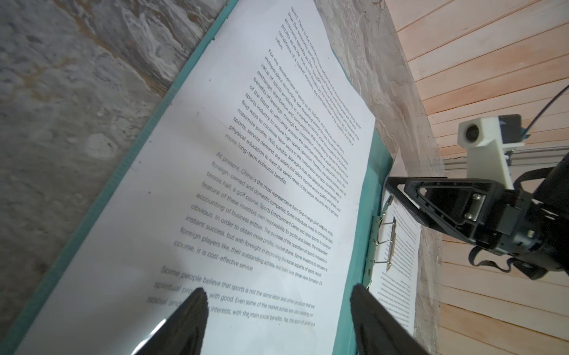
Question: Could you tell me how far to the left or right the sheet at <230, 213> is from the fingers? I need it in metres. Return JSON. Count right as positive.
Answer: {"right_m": -0.03}

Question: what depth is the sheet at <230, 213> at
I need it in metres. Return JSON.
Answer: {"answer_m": 0.12}

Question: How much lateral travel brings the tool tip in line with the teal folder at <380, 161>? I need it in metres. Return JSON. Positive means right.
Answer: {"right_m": 0.15}

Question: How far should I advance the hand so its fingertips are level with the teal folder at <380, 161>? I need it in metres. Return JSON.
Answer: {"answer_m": 0.21}

